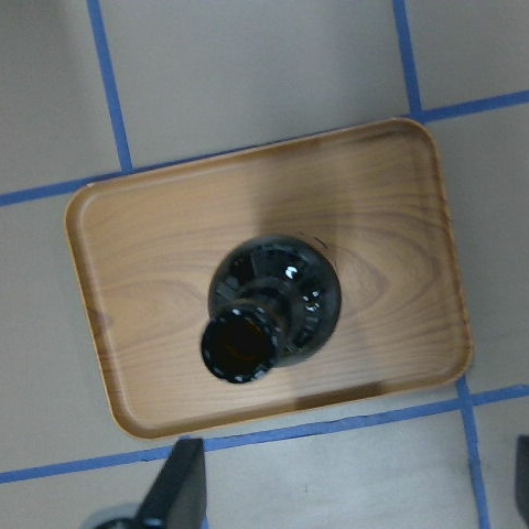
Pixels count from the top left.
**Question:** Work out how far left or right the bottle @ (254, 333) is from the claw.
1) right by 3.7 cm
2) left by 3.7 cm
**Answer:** 2) left by 3.7 cm

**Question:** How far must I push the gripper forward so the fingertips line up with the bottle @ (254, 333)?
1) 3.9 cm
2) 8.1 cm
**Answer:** 1) 3.9 cm

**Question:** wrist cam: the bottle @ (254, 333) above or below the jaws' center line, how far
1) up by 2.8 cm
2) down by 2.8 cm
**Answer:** 1) up by 2.8 cm

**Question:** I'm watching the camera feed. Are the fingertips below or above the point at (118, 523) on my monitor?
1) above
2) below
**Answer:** 1) above

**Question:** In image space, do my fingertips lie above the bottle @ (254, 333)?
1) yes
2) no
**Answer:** 2) no

